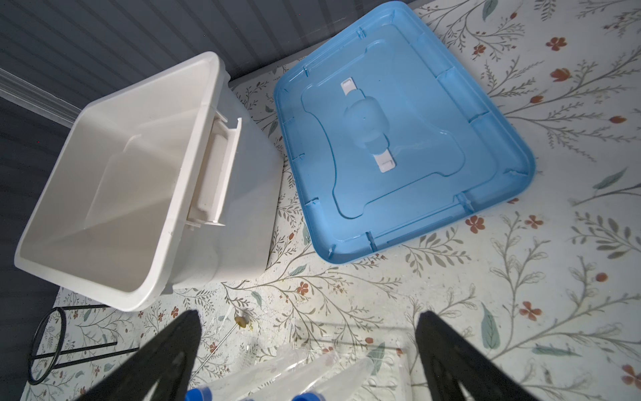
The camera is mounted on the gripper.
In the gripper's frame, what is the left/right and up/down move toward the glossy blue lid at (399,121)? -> Aligning the claw with the glossy blue lid at (399,121) in the gripper frame takes 12.5 centimeters right and 3.5 centimeters up.
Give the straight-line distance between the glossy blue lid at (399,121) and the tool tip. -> Around 27.7 centimeters to the glossy blue lid at (399,121).
